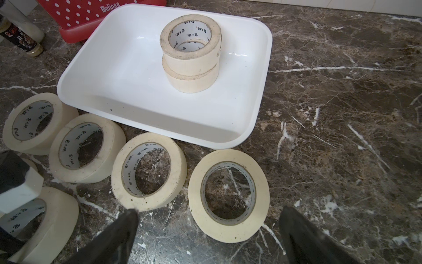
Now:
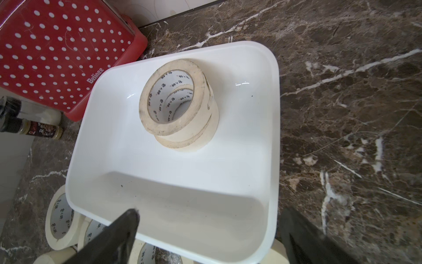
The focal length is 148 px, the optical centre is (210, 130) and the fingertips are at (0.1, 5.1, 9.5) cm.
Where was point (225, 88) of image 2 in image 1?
[227, 54]
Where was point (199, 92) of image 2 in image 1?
[215, 39]
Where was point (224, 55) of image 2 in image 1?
[237, 25]
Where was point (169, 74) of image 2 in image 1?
[191, 22]
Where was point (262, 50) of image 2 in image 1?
[266, 30]
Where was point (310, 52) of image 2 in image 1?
[288, 50]
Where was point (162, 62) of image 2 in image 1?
[187, 13]
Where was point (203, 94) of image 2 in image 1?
[218, 41]
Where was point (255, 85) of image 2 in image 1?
[251, 58]
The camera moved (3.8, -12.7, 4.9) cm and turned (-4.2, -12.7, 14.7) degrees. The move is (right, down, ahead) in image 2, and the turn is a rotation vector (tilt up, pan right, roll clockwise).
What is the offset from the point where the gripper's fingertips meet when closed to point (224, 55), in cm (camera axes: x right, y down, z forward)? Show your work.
Same point in image 1: (237, 25)
Lens distortion: small, but non-square pixels can throw off triangulation
Depth by eye ≈ 21.4 cm
Right of the camera ≈ 2.0 cm
Down from the camera ≈ -10.2 cm
From the fingertips = (right, down, depth) - fingertips = (2.0, -10.2, 21.4) - (0.1, 5.1, 9.5) = (1.9, -15.3, 11.9) cm
Is that point where the fingertips would close? no
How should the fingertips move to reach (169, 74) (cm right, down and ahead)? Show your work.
Same point in image 1: (191, 22)
Lens distortion: small, but non-square pixels can throw off triangulation
Depth by eye ≈ 22.9 cm
Right of the camera ≈ -6.4 cm
Down from the camera ≈ -8.2 cm
From the fingertips = (right, down, depth) - fingertips = (-6.4, -8.2, 22.9) - (0.1, 5.1, 9.5) = (-6.5, -13.3, 13.4) cm
Is that point where the fingertips would close? no
